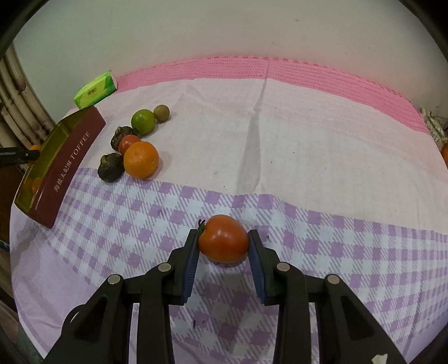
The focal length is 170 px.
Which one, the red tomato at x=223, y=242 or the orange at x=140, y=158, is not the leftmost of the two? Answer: the red tomato
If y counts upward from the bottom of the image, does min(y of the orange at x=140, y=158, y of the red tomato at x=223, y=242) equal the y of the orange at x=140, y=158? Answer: no
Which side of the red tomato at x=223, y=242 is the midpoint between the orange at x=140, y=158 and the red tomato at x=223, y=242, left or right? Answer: left
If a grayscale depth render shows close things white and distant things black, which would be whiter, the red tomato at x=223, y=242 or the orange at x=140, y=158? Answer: the red tomato
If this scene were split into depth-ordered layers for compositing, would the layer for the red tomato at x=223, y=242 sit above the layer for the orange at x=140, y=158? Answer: yes
